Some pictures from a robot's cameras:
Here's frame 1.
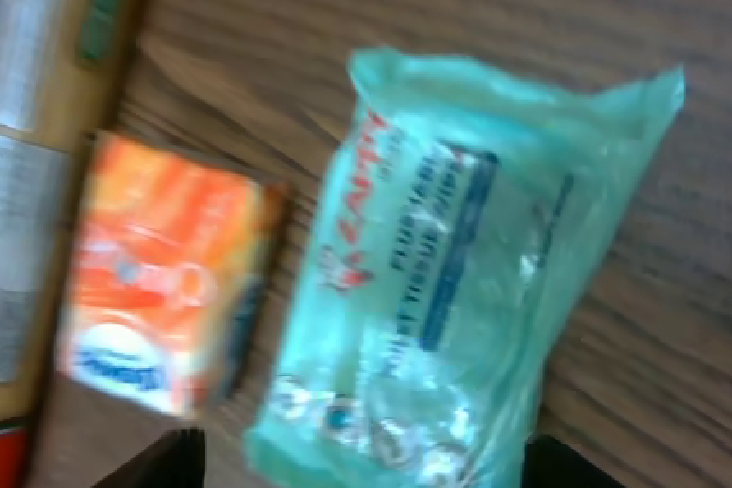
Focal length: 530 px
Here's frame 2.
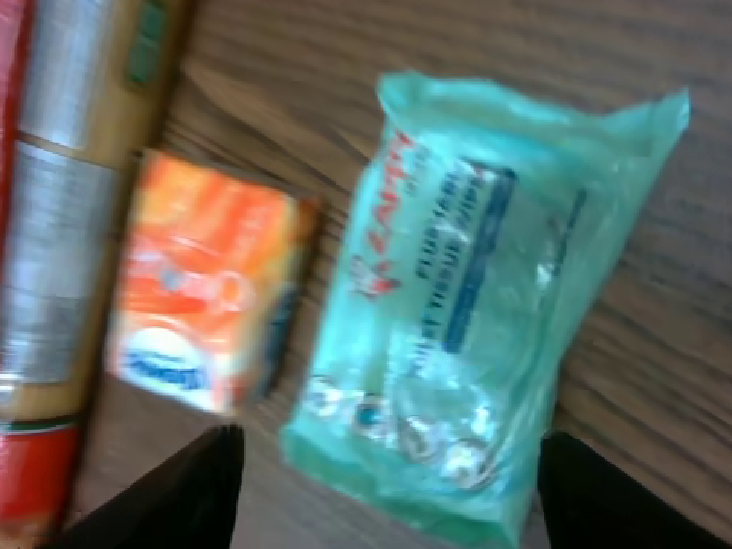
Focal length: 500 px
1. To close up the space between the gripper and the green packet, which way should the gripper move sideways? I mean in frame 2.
Right
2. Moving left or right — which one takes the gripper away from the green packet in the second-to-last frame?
Left
